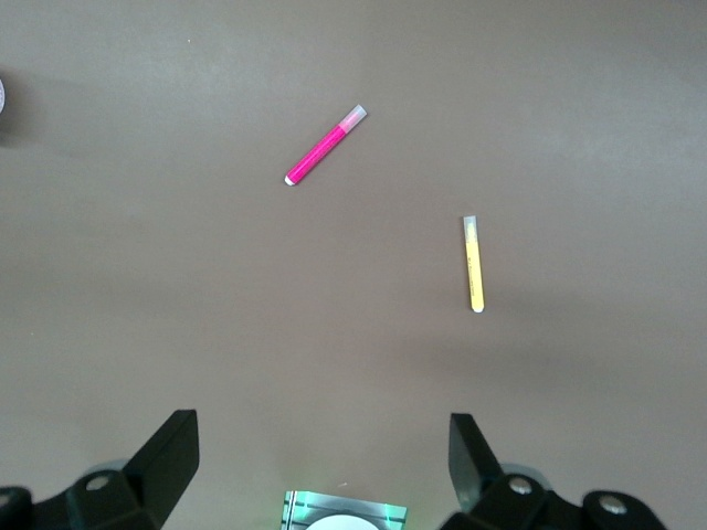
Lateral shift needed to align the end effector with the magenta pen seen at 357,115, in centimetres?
right: 1.6cm

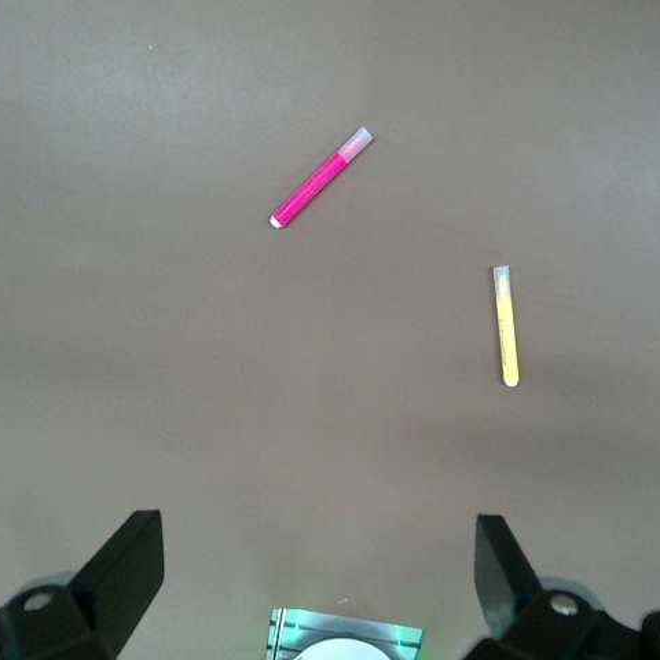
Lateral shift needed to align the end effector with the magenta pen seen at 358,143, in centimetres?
right: 1.3cm

